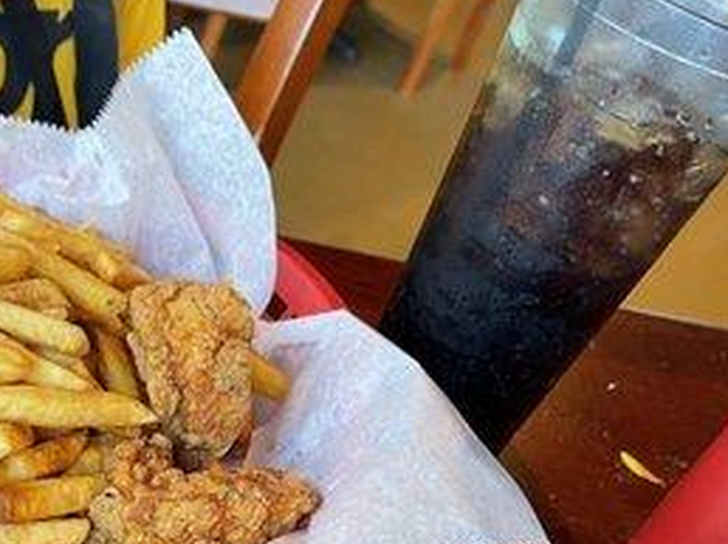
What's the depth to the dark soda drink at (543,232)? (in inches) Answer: 21.5
